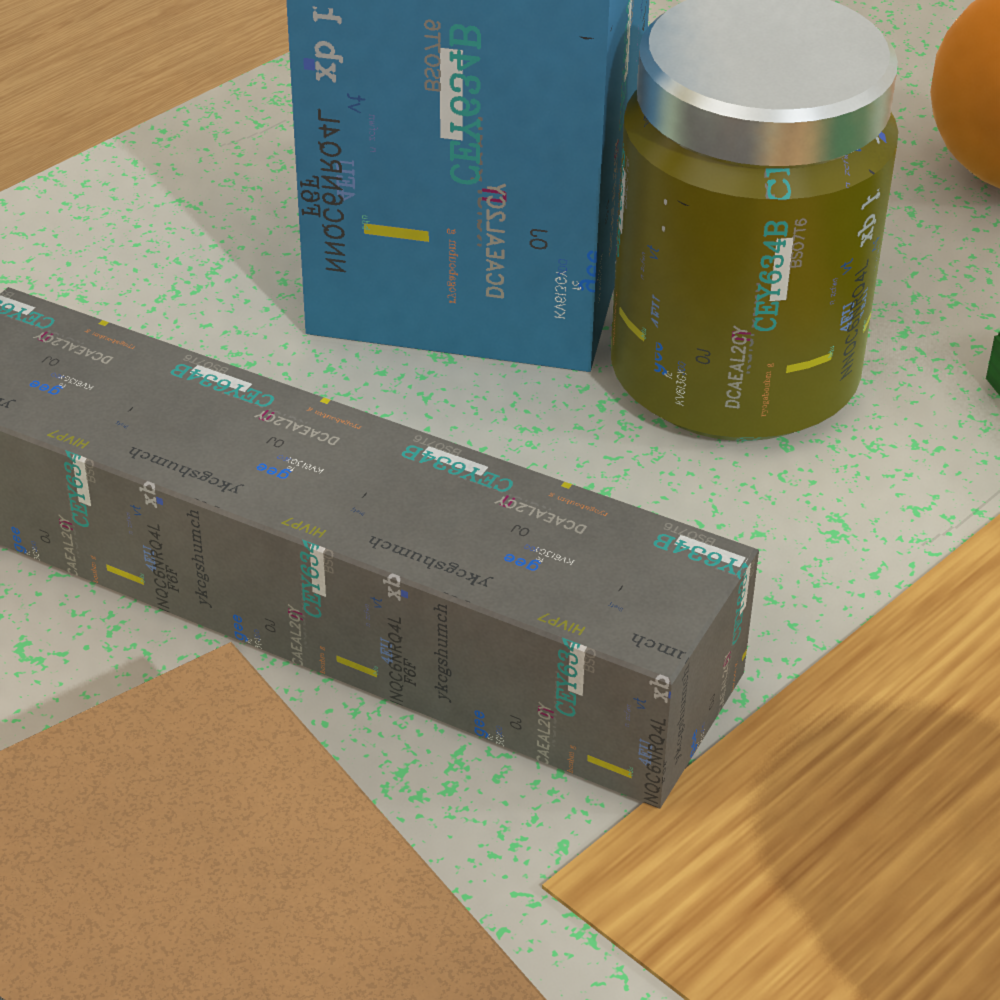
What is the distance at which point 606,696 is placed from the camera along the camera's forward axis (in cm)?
43.0

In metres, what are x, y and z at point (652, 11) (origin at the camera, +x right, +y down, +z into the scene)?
(0.048, -0.155, 0.694)

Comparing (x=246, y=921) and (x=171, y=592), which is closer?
(x=246, y=921)

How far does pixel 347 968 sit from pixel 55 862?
0.057 meters

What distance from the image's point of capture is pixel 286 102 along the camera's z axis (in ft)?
2.131

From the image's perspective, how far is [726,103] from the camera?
1.551 feet

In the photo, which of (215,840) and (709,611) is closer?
(215,840)

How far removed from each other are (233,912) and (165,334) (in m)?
0.220

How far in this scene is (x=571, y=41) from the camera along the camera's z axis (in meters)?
0.492

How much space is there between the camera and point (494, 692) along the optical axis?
44.6cm

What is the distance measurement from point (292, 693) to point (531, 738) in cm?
5.5

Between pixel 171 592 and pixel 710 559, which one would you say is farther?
pixel 171 592

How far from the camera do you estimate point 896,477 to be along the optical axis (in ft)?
1.722

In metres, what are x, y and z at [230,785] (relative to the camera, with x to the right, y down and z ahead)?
(-0.049, 0.052, 0.401)

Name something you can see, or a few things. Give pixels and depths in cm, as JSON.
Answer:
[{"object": "jar", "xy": [752, 213], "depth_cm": 48.4}]

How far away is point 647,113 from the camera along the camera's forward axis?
0.491 metres

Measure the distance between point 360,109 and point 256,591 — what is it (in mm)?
124

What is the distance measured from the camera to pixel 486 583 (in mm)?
439
